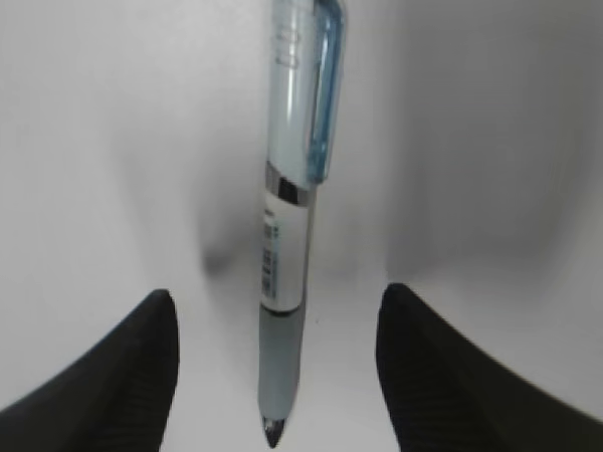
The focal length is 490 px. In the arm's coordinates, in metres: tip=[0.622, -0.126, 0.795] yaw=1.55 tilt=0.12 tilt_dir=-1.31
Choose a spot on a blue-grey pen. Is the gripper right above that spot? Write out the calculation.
Blue-grey pen: pixel (309, 25)
Where the gripper would land: (283, 296)
Gap right in the image ~ 0.005 m
Gap up in the image ~ 0.067 m
Image right, in the arm's axes = (cos(yaw), sin(yaw)) = (cos(1.55), sin(1.55)) = (0.021, 1.000)
Image up, in the arm's axes = (-sin(yaw), cos(yaw)) = (-1.000, 0.021)
Move = gap right * image right + gap up * image up = 0.005 * (0.021, 1.000) + 0.067 * (-1.000, 0.021) = (-0.067, 0.006) m
Goal = tip + move = (0.622, -0.126) + (-0.067, 0.006) = (0.555, -0.120) m
Distance to move = sqrt((-0.067)**2 + 0.006**2) = 0.067 m
Lined up (within 0.02 m)? 0.067 >= 0.02, so no
